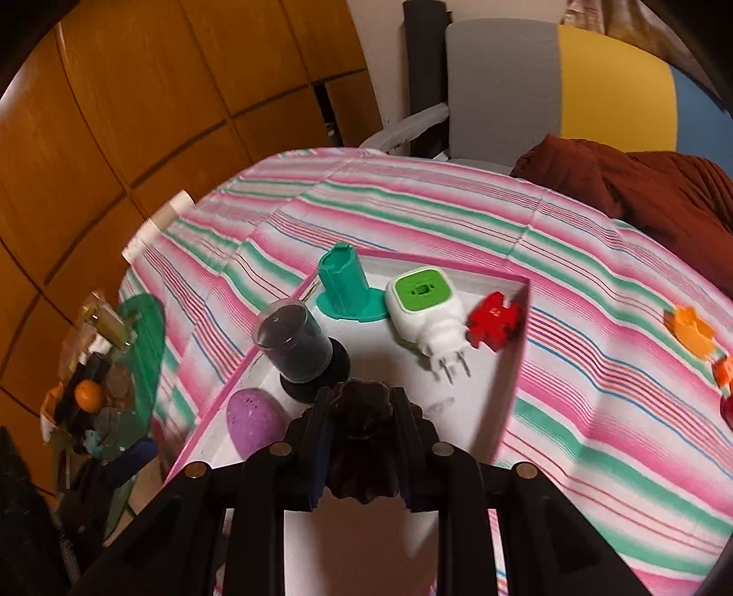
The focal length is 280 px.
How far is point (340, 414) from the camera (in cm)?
10.1
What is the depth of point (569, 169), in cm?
26.0
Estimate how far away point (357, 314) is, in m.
0.236
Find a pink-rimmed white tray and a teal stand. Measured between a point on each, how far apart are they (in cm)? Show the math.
Pink-rimmed white tray: at (513, 367), depth: about 15.9 cm
Teal stand: at (344, 287), depth: about 21.7 cm
Gap across the image: about 12.4 cm
Depth gap = 21.7 - 15.9 = 5.8 cm
Straight-line distance = sqrt(gap across the image^2 + depth gap^2) = sqrt(12.4^2 + 5.8^2) = 13.7 cm
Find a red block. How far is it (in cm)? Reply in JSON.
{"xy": [495, 321], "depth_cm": 18.6}
